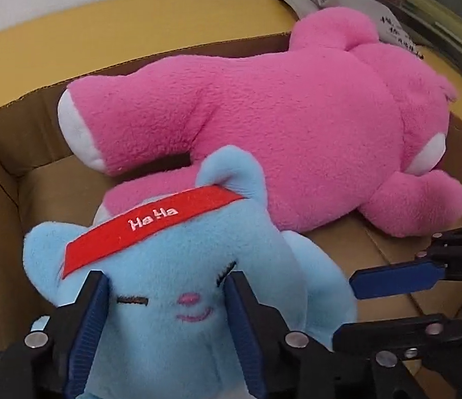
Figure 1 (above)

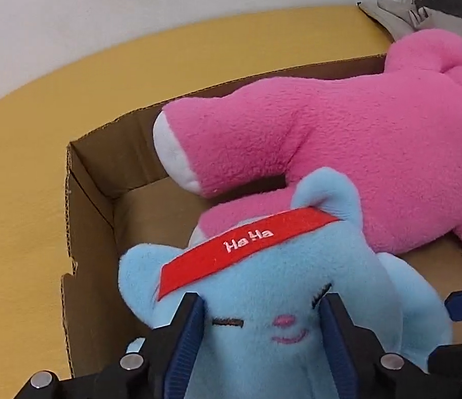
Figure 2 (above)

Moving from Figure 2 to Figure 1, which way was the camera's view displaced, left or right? right
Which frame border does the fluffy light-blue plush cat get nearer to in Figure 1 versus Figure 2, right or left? left
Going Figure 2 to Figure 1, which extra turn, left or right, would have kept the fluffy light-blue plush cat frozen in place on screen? left
